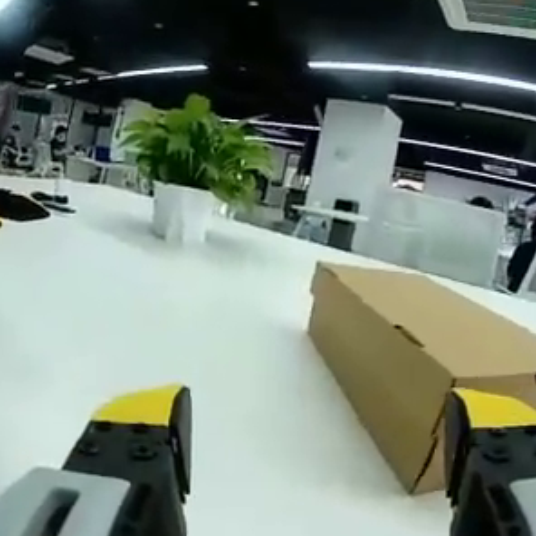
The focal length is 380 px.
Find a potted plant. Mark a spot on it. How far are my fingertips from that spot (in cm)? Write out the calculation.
Where the fingertips would meet: at (336, 377), depth ~ 12.8 cm
Potted plant: at (196, 156), depth ~ 78.7 cm
Forward = object depth - fingertip depth = 78.7 - 12.8 = 65.9 cm
Right of the fingertips ~ -24.4 cm
Down from the fingertips ~ -19.6 cm
Total distance = sqrt(forward**2 + right**2 + down**2) = sqrt(65.9**2 + (-24.4)**2 + (-19.6)**2) = 73.0 cm
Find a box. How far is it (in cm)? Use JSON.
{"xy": [397, 337], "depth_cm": 25.2}
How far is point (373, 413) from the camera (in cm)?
26.4
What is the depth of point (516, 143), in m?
4.703
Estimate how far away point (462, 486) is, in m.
0.070
